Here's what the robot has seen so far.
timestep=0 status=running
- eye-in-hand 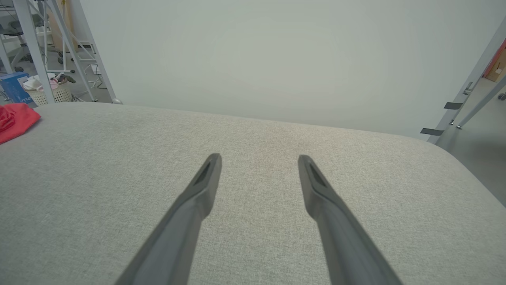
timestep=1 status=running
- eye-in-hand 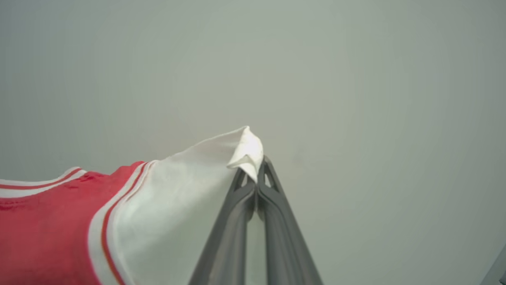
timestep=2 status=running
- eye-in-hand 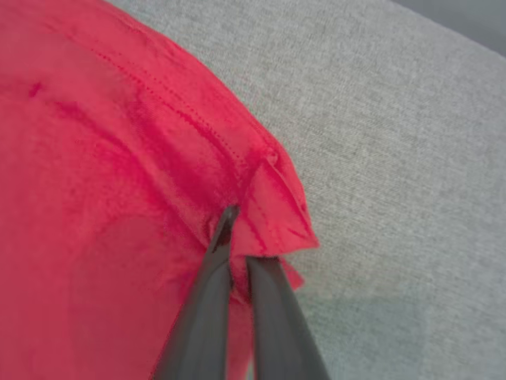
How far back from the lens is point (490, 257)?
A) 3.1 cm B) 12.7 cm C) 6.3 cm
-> B) 12.7 cm
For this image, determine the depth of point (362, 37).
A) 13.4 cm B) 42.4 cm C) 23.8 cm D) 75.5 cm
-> A) 13.4 cm
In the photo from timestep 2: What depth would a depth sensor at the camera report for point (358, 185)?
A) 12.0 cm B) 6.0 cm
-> A) 12.0 cm
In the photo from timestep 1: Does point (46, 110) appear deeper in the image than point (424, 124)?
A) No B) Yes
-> B) Yes
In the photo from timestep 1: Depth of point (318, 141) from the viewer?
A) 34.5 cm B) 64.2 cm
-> A) 34.5 cm
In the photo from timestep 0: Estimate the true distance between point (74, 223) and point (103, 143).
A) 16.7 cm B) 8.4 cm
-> A) 16.7 cm
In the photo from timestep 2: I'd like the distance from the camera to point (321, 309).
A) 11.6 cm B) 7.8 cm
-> A) 11.6 cm
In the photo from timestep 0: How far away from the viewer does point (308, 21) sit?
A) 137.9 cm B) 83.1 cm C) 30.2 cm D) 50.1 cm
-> D) 50.1 cm
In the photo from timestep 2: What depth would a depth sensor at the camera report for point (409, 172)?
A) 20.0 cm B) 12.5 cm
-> B) 12.5 cm
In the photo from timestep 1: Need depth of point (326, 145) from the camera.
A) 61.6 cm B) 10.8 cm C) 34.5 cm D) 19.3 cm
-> C) 34.5 cm
